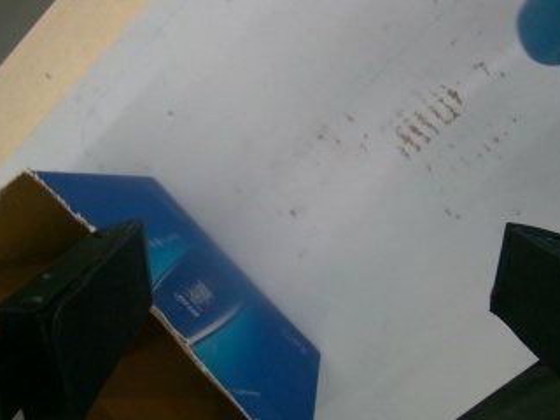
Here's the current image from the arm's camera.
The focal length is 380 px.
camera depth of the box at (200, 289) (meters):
0.284
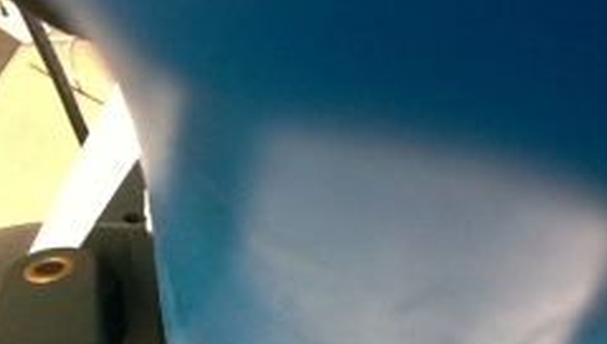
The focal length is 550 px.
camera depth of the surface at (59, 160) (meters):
1.260
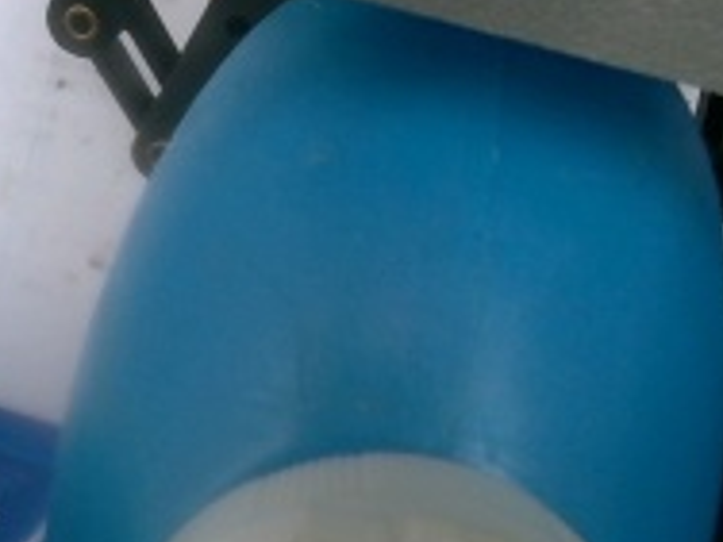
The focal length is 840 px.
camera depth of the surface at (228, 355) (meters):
0.071
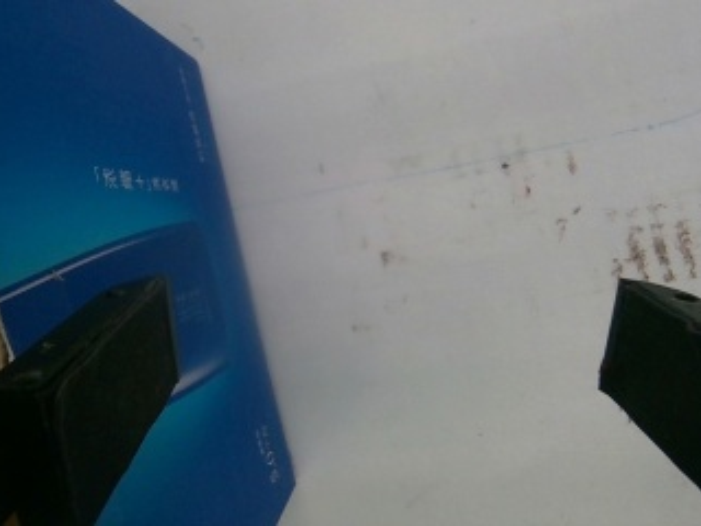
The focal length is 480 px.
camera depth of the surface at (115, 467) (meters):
0.071
